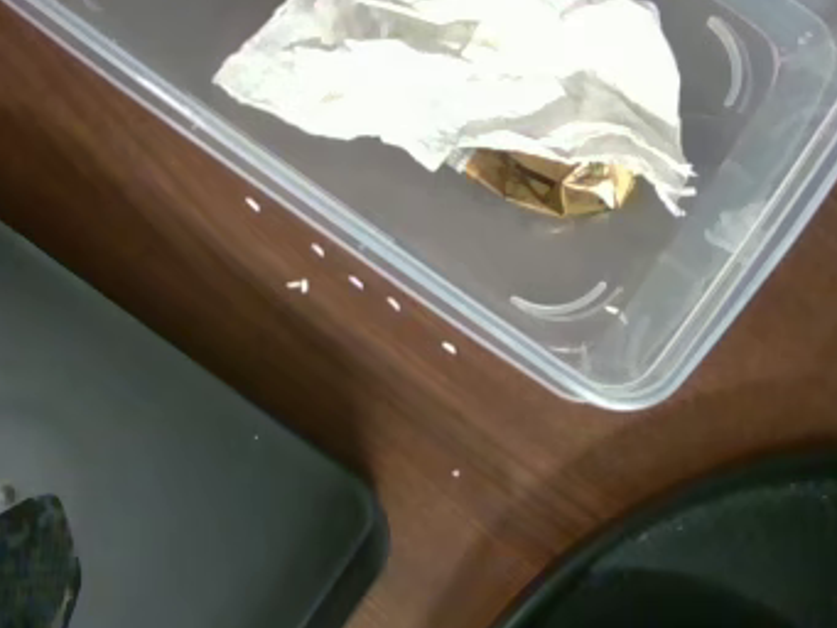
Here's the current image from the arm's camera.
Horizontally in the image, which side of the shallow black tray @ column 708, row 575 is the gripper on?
Left.
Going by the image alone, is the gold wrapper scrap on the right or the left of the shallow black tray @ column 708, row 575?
Left.
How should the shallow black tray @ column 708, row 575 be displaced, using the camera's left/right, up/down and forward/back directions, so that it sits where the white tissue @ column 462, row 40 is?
Left by 0.096 meters / up by 0.204 meters / back by 0.018 meters.
